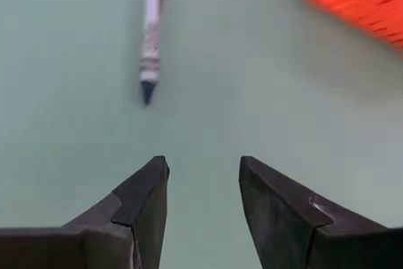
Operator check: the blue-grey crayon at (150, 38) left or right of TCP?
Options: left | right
left
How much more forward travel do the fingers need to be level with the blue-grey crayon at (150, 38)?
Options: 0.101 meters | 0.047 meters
0.047 meters
